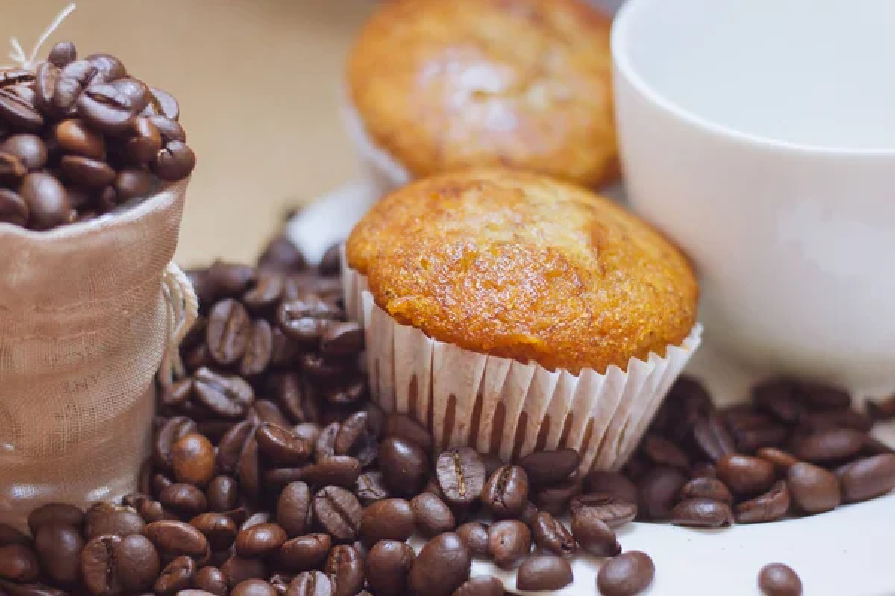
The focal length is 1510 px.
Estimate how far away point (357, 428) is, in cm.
25.4
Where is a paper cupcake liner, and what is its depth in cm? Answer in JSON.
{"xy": [512, 392], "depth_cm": 25.1}
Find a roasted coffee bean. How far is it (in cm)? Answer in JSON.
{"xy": [827, 446], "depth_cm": 26.3}
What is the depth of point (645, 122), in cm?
27.1
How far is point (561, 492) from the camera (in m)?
0.250
